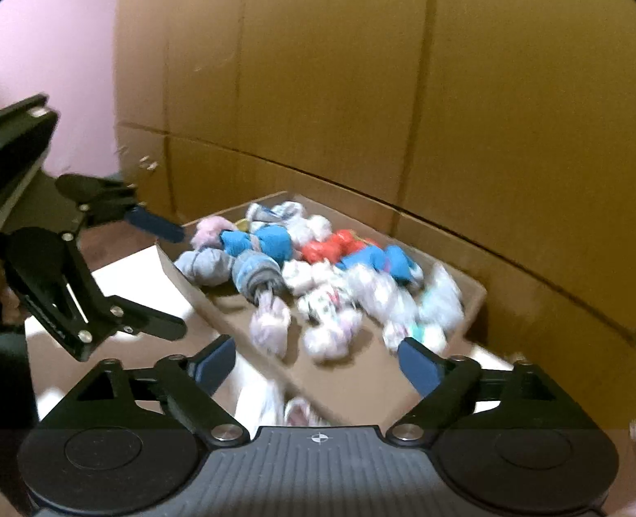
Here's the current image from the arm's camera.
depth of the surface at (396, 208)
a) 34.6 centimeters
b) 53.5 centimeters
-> a)
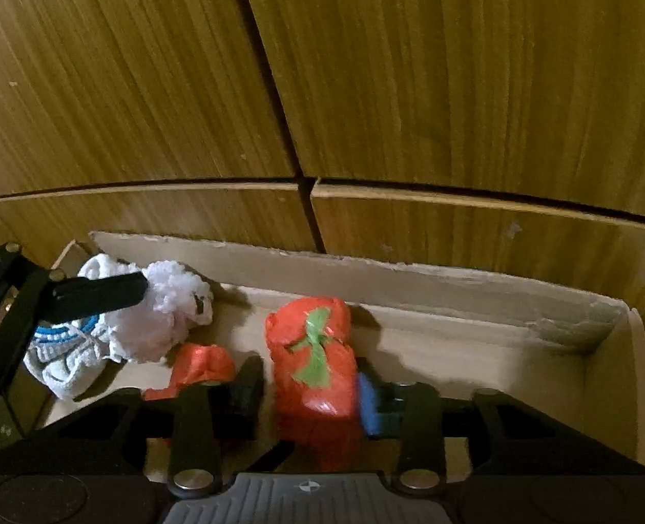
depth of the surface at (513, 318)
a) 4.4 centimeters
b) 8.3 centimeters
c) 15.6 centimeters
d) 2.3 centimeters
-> c)
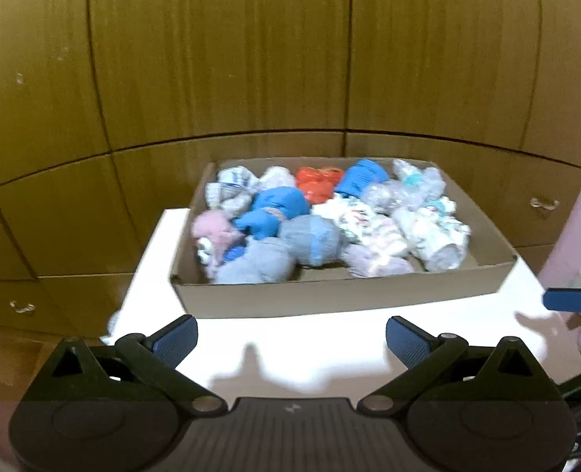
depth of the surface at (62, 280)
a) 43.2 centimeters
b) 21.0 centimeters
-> a)
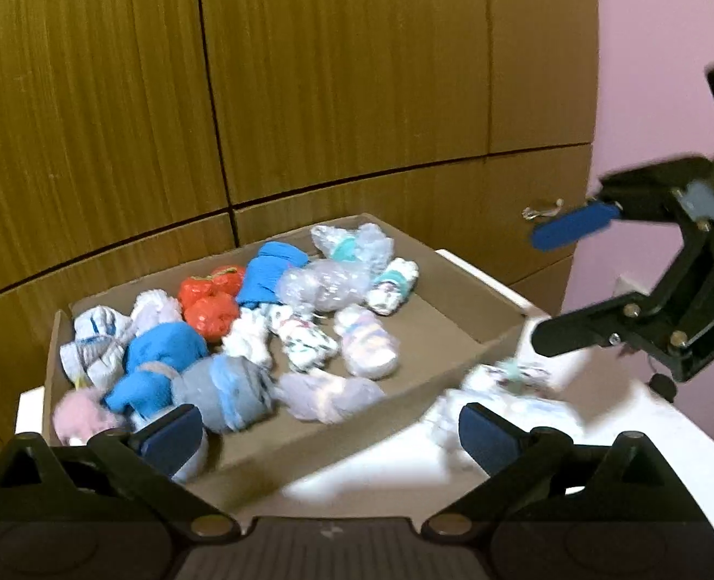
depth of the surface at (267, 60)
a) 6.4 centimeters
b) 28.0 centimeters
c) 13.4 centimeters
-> b)
